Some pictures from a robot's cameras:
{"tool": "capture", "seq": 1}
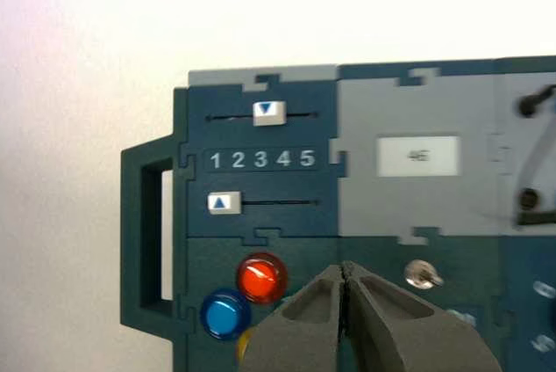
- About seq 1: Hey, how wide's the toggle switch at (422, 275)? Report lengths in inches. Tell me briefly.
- Approximately 0.8 in.
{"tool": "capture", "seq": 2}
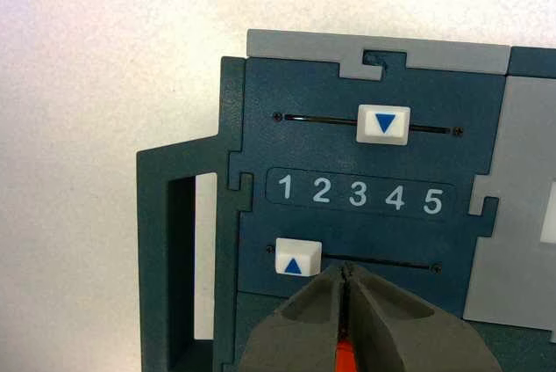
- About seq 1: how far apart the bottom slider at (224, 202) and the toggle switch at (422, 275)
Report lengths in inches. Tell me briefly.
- roughly 5.1 in
